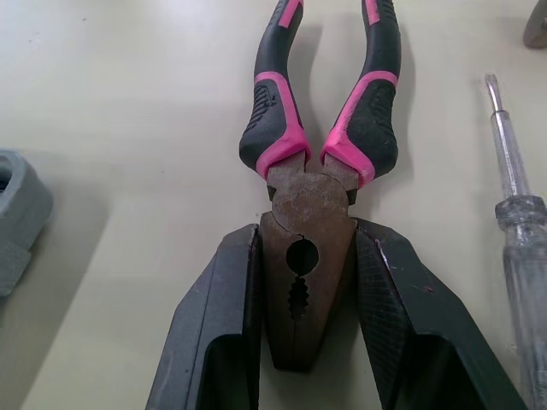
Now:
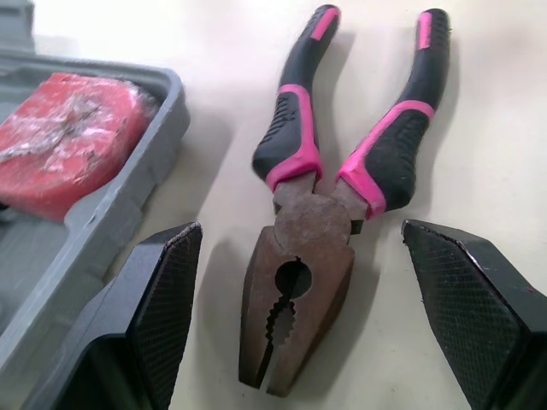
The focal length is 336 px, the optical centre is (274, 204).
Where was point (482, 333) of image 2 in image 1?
on the gripper
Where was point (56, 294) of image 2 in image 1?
out of view
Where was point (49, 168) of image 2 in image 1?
out of view
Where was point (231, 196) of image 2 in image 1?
[89, 294]
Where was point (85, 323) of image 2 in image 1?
on the gripper
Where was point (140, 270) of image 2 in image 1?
on the gripper
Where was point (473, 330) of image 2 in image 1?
on the gripper
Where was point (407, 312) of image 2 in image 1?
out of view
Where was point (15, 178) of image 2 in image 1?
out of view
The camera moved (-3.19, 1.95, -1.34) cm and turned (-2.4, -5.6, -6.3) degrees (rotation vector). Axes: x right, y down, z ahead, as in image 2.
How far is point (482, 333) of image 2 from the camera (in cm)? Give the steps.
Match in image 1: it moves with the camera, so can't triangulate
Depth by eye ≈ 6.5 cm
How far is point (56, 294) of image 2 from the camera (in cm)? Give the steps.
Match in image 1: out of view, so can't triangulate
Depth by eye ≈ 8.5 cm
